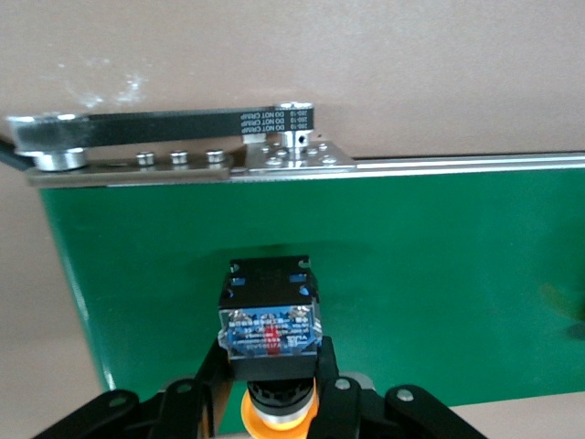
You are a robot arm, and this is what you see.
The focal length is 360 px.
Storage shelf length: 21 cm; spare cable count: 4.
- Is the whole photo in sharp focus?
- No, the image is somewhat soft, and the small printed text is hard to read.
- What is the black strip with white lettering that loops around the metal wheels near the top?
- It is a drive belt running around pulleys.
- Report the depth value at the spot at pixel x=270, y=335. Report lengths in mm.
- About 130 millimeters.
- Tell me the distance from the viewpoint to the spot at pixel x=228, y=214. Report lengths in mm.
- About 154 millimeters.
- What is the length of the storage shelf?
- 21 cm.
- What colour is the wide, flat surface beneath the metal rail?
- Green.
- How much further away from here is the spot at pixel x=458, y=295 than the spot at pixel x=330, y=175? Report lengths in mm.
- About 32 millimeters.
